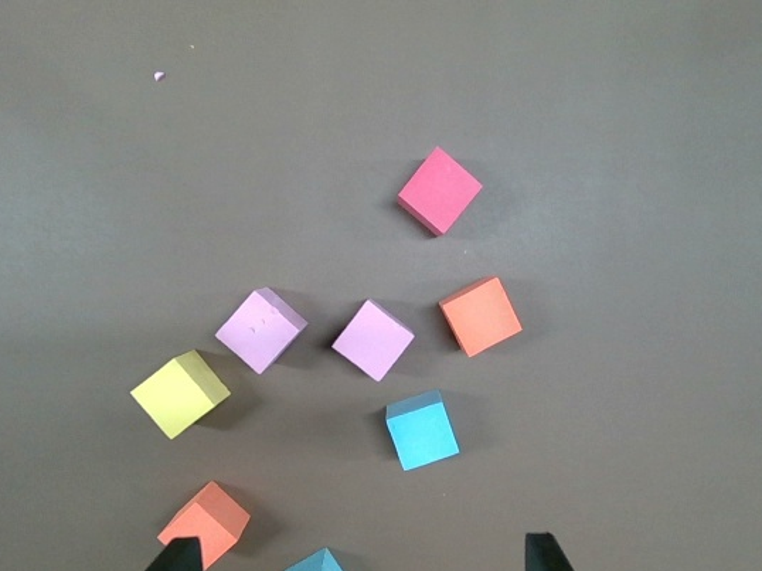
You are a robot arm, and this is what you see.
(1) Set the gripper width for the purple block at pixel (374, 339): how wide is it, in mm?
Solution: 59 mm
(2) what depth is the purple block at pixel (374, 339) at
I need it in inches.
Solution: 21.5 in
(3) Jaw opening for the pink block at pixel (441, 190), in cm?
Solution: 5.7 cm
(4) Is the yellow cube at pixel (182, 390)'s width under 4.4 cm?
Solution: nope
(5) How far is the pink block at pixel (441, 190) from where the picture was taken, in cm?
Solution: 53.0 cm
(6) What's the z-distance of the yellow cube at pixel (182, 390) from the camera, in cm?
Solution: 55.1 cm
